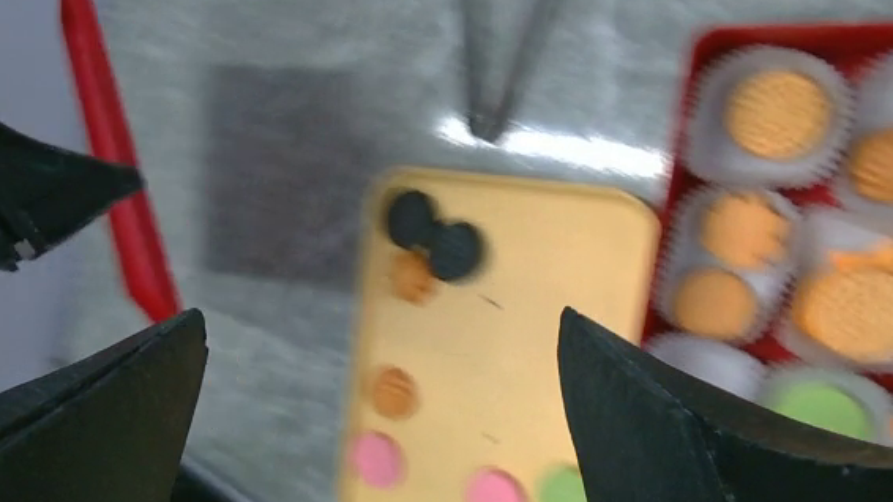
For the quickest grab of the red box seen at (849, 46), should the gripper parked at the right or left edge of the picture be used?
right
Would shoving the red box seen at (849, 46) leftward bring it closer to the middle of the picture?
yes
